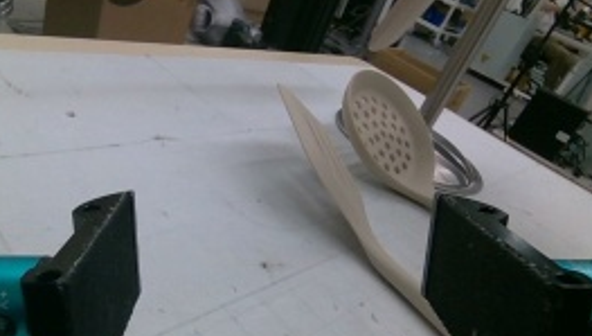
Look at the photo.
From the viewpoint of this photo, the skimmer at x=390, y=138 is 0.406 meters away.
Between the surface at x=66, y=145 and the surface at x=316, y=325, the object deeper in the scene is the surface at x=66, y=145.
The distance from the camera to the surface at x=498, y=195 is 0.480 meters.
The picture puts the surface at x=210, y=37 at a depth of 2.476 meters.
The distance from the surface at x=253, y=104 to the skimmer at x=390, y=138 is 0.117 meters.
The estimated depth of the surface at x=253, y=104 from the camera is 0.424 meters.
